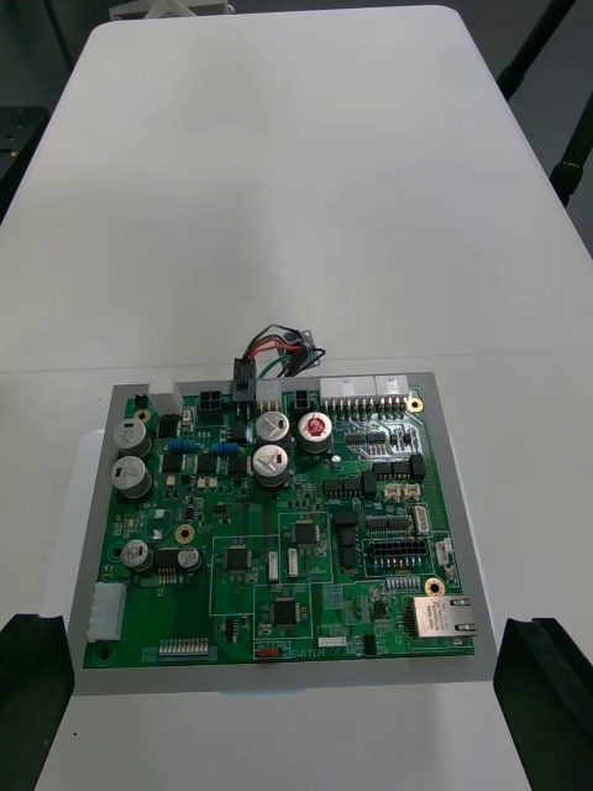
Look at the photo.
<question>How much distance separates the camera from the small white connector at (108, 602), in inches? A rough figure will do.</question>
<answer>8</answer>
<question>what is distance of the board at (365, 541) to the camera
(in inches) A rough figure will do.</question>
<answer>9</answer>
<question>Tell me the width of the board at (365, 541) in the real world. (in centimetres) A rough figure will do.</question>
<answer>17</answer>
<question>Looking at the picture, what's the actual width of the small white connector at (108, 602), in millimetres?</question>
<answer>13</answer>
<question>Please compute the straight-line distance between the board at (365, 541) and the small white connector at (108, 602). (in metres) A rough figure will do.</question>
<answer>0.12</answer>
